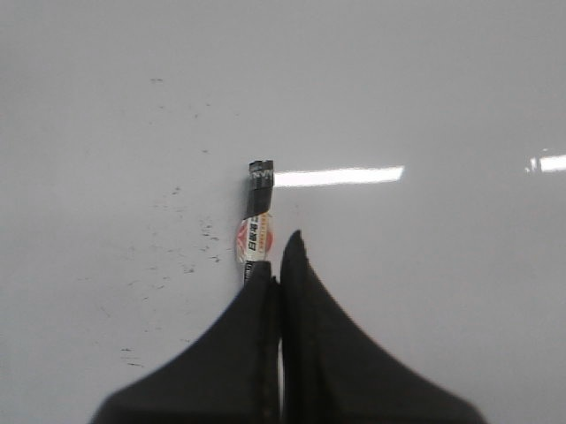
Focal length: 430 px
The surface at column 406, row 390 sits 0.063 metres from the camera.
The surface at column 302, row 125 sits 0.372 metres from the camera.
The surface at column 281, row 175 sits 0.370 metres from the camera.
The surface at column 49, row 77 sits 0.351 metres from the camera.
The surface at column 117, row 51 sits 0.355 metres from the camera.
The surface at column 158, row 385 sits 0.061 metres from the camera.
